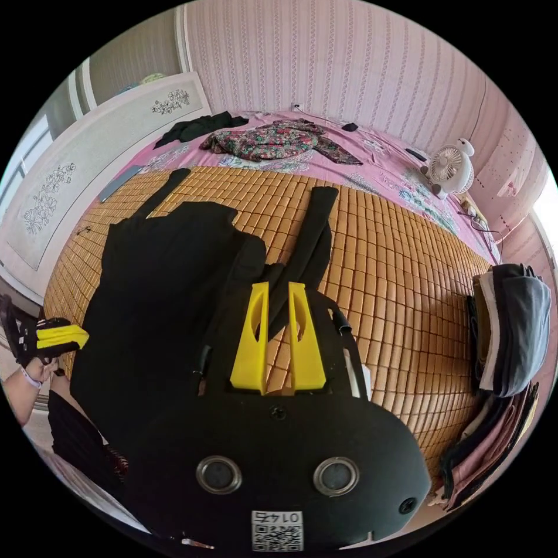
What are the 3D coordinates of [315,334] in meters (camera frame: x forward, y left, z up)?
(0.077, -0.018, -0.027)

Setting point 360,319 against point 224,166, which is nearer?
point 360,319

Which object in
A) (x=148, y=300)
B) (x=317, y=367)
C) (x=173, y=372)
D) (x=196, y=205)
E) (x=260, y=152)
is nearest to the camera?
(x=317, y=367)

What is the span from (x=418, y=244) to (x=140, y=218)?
2.551 feet

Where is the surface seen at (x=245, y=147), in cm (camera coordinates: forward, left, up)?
(47.8, 12.2, 47.7)

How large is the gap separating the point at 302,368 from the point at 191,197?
1.673 feet

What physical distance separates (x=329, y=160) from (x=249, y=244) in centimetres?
46.4

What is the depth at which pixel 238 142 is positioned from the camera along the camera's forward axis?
0.48 meters

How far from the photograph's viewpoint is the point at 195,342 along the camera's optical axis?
0.765 ft

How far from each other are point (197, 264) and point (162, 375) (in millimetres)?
212

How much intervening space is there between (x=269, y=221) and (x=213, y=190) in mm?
219

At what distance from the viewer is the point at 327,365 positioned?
0.205 ft

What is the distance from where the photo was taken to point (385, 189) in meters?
0.43

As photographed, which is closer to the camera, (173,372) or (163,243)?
(173,372)

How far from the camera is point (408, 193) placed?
436 millimetres

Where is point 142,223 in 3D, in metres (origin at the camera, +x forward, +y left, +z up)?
(0.356, 0.389, 0.162)

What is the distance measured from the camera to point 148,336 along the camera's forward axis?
23.1 cm

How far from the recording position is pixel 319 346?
71 millimetres

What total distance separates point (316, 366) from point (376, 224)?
0.40 m

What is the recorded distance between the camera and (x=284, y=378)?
22.1 centimetres

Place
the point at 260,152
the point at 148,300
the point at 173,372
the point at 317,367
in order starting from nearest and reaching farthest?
the point at 317,367
the point at 173,372
the point at 148,300
the point at 260,152

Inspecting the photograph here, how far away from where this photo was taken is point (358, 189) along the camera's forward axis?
415 mm

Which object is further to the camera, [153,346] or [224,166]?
[224,166]
